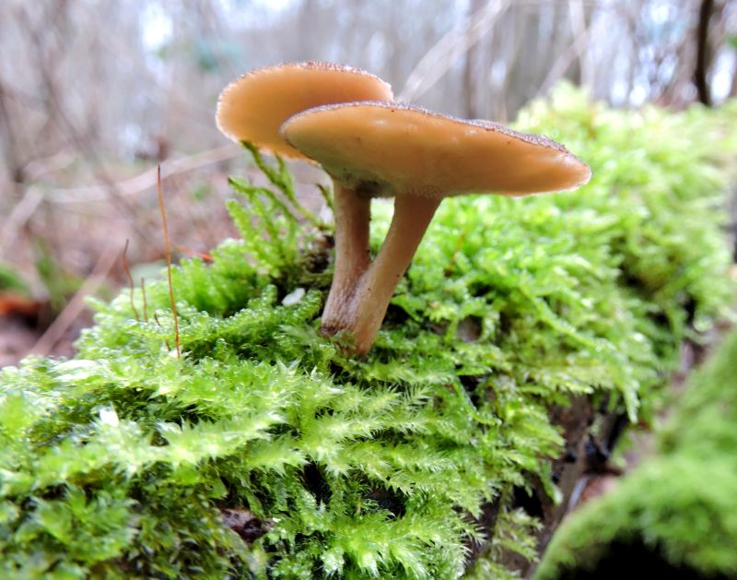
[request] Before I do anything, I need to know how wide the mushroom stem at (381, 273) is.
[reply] About 5mm.
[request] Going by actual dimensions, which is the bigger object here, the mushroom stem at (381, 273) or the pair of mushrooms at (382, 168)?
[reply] The pair of mushrooms.
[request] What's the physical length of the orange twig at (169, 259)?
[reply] About 26mm.
